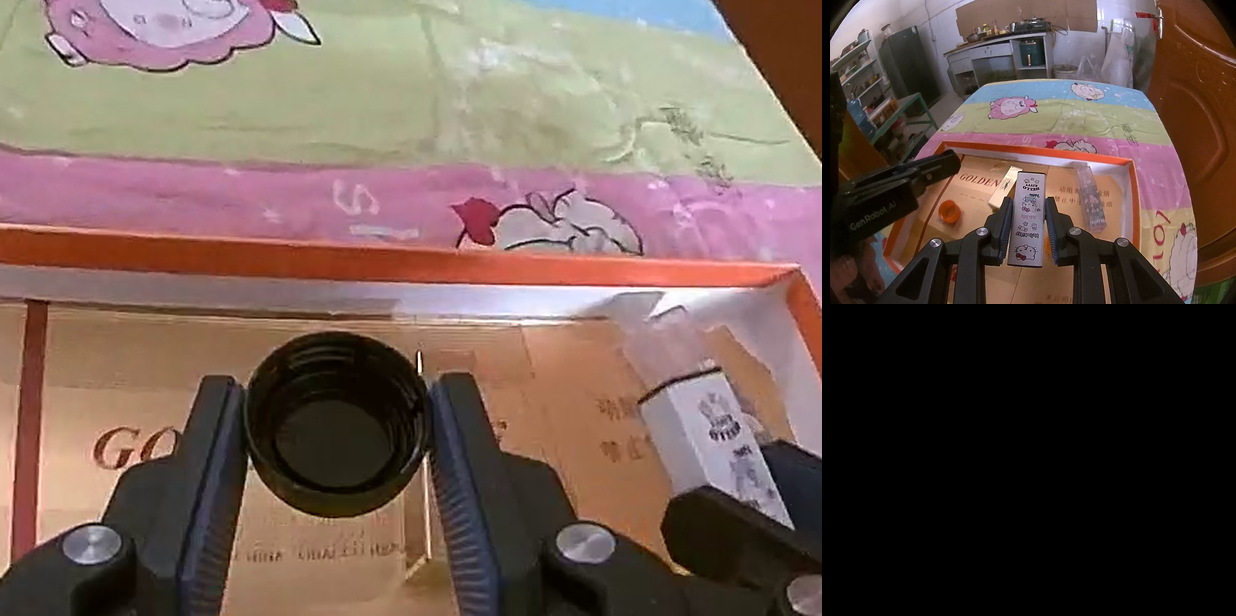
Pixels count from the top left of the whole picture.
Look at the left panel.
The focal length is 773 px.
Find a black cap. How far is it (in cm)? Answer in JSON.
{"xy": [340, 420], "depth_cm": 12.5}
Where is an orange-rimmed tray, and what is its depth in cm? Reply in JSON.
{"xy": [351, 258], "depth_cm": 20.8}
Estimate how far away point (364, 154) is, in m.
0.280
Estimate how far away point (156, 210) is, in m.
0.239
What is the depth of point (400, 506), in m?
0.189
